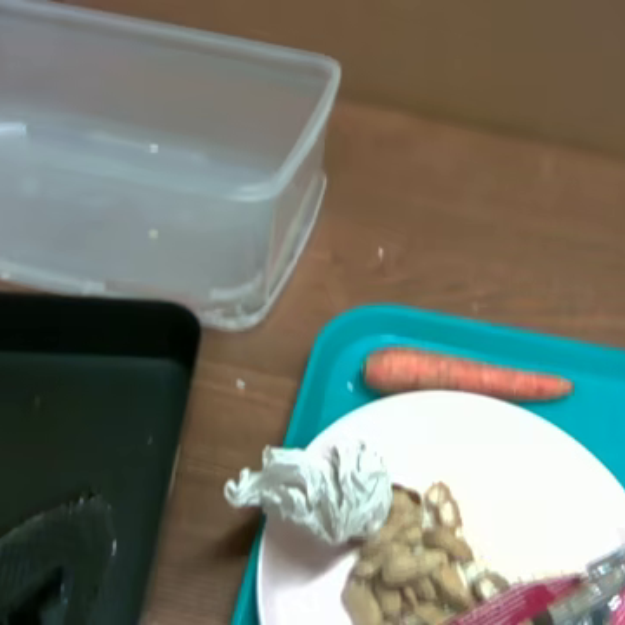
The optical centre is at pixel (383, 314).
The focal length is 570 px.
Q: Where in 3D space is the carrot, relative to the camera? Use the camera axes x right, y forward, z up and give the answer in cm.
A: (1.3, 31.6, -3.1)
